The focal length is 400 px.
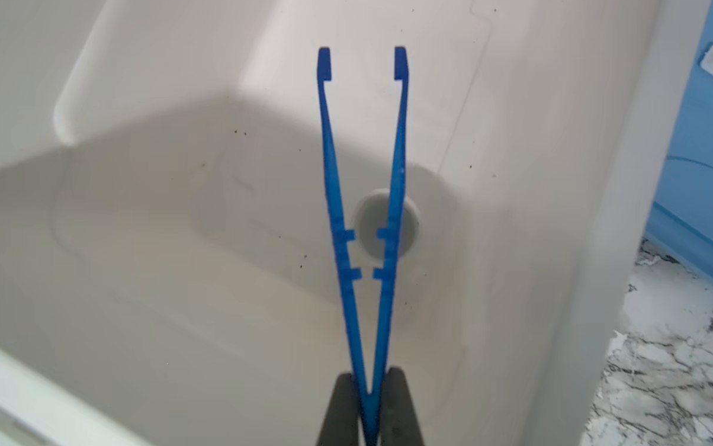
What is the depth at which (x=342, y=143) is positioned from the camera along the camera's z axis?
0.287 meters

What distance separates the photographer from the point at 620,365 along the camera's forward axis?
0.257 meters

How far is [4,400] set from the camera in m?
0.118

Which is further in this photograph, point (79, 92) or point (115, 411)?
point (79, 92)

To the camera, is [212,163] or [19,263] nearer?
[19,263]

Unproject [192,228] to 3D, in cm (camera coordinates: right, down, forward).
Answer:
(-12.0, 0.2, 29.6)

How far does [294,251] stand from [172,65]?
13.8 cm

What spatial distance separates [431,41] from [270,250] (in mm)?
187

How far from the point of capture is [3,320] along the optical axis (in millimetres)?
133

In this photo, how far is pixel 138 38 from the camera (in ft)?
0.668

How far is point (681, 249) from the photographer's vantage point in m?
0.247

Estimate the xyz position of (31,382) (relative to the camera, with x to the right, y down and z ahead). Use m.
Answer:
(-0.090, 0.041, 0.117)

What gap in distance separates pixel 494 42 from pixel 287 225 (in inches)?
7.72

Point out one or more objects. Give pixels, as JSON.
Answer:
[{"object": "small round dish", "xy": [369, 213]}, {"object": "blue tweezers", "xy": [341, 255]}]

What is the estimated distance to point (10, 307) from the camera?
140mm

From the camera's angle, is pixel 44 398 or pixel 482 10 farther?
pixel 482 10

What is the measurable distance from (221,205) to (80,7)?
0.489 feet

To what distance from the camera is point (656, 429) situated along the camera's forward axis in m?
0.253
